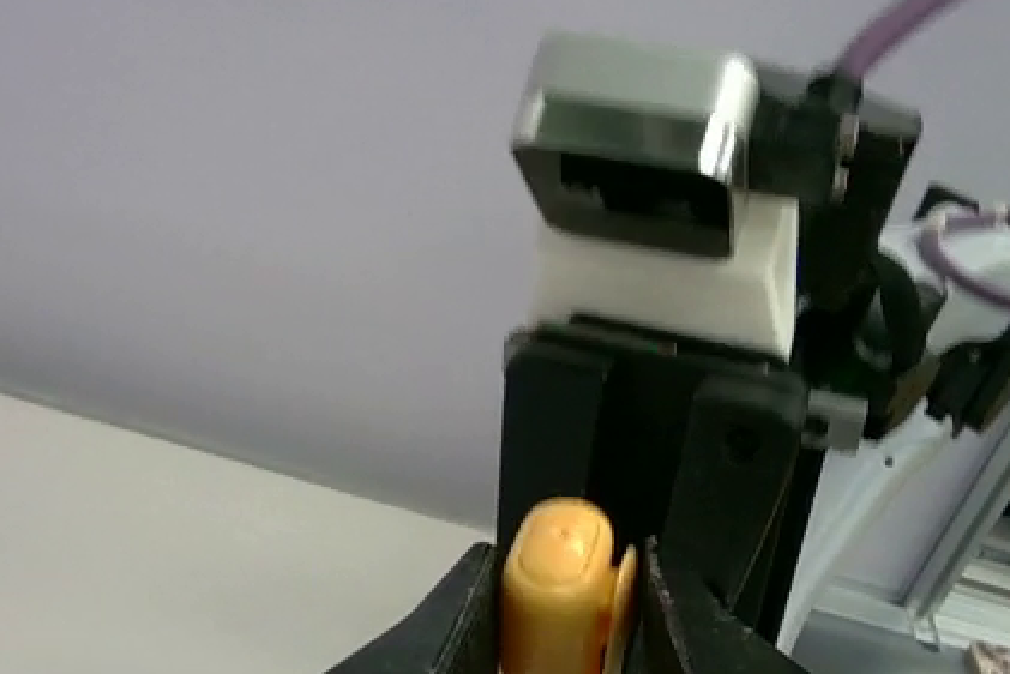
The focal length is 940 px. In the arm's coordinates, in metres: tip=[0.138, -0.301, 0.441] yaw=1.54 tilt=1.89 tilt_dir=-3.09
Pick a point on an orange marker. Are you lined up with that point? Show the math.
Orange marker: pixel (564, 584)
Spot straight below the gripper: (564, 560)
Error right in the image: about -0.001 m
Error up in the image: about -0.015 m
Image right, in the arm's axes = (cos(yaw), sin(yaw)) = (cos(1.54), sin(1.54)) = (0.031, 1.000)
Image up, in the arm's axes = (-sin(yaw), cos(yaw)) = (-1.000, 0.031)
Move = error right * image right + error up * image up = -0.001 * (0.031, 1.000) + (-0.015) * (-1.000, 0.031) = (0.015, -0.001) m
Goal = tip + move = (0.138, -0.301) + (0.015, -0.001) = (0.153, -0.302) m
Distance to move = sqrt(0.015^2 + (-0.001)^2) = 0.015 m
Lined up (within 0.02 m)? 0.015 < 0.02, so yes
